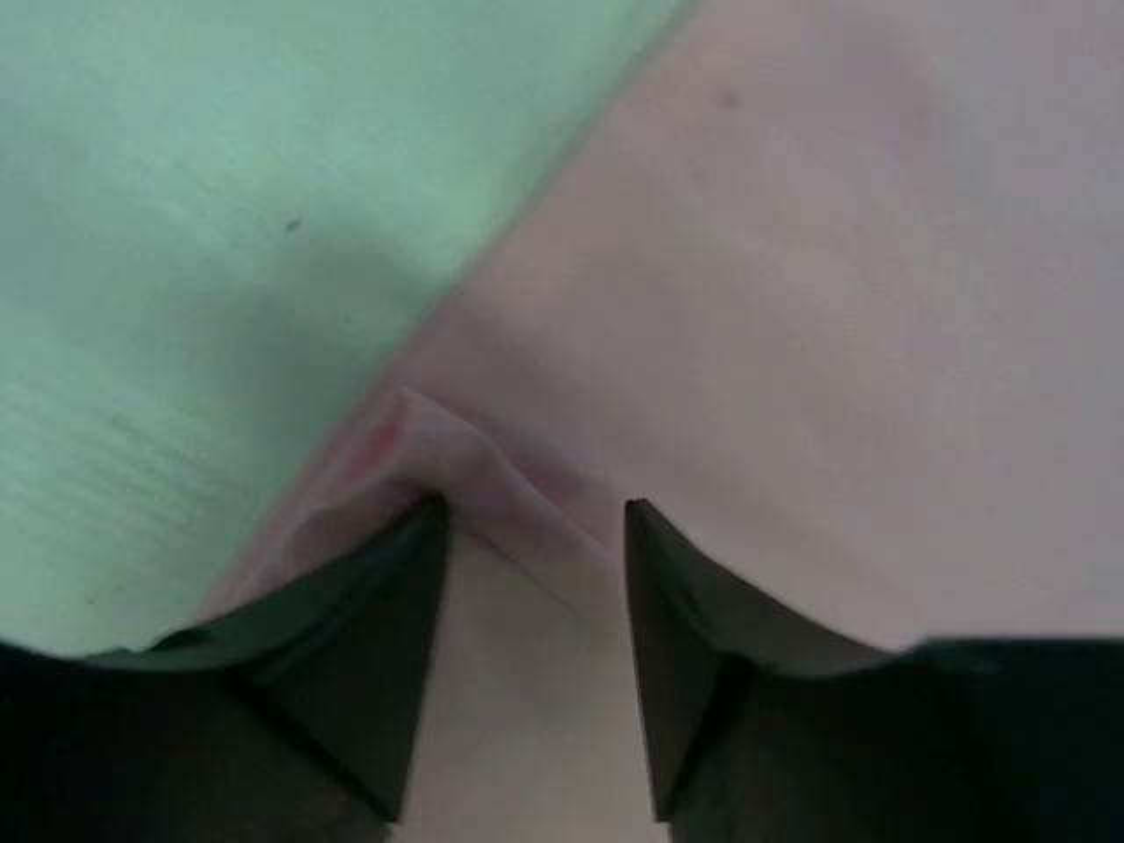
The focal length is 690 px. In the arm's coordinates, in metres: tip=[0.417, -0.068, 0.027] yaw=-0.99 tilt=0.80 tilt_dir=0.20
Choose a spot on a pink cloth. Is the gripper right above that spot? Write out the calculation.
Pink cloth: pixel (805, 311)
Spot straight below the gripper: (525, 500)
Error right in the image ≈ 0.075 m
Error up in the image ≈ 0.044 m
Image right, in the arm's axes = (cos(yaw), sin(yaw)) = (cos(-0.99), sin(-0.99)) = (0.549, -0.836)
Image up, in the arm's axes = (-sin(yaw), cos(yaw)) = (0.836, 0.549)
Move = error right * image right + error up * image up = 0.075 * (0.549, -0.836) + 0.044 * (0.836, 0.549) = (0.078, -0.039) m
Target = tip + move = (0.417, -0.068) + (0.078, -0.039) = (0.495, -0.107) m
Distance to move = sqrt(0.078^2 + (-0.039)^2) = 0.087 m
Lined up (within 0.02 m)? 0.087 >= 0.02, so no
